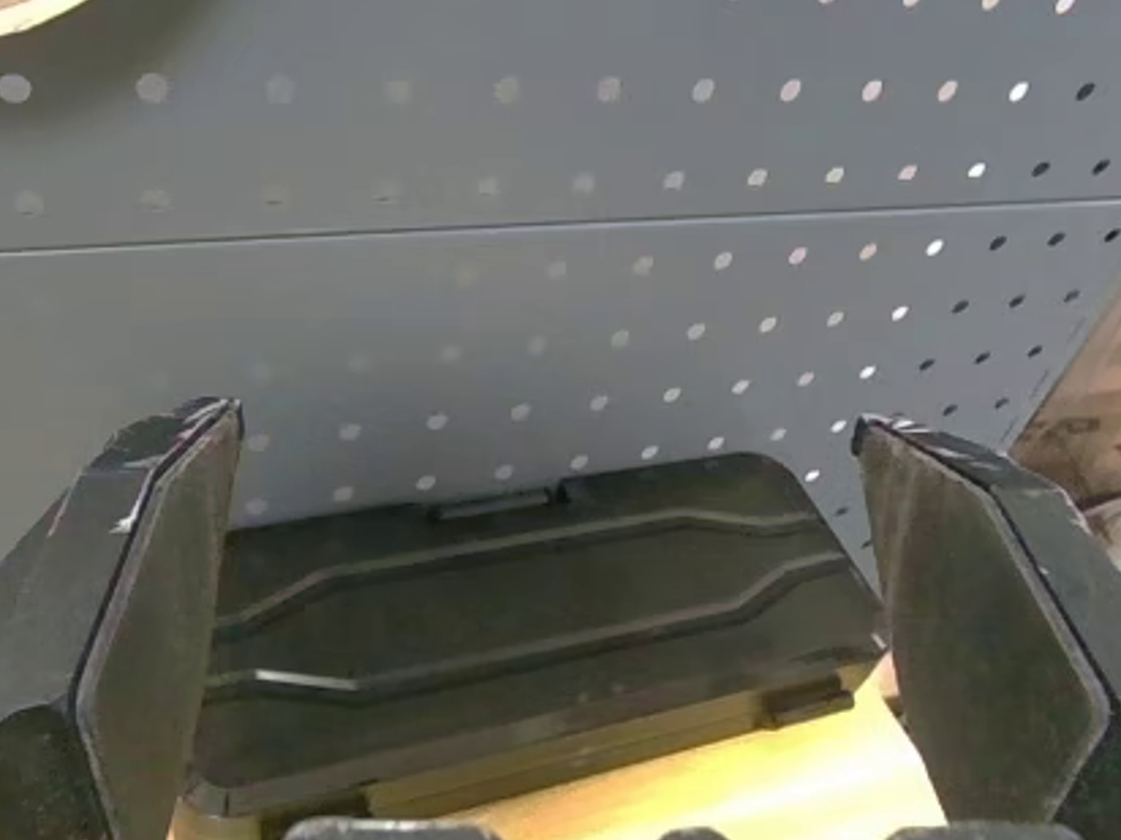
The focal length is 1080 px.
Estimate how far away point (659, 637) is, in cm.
27.8
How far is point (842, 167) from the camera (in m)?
0.275
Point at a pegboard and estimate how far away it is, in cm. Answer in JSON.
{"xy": [518, 31], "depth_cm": 22.1}
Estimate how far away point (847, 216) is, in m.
0.287
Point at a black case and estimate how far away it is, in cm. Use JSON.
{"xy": [414, 659], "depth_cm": 26.0}
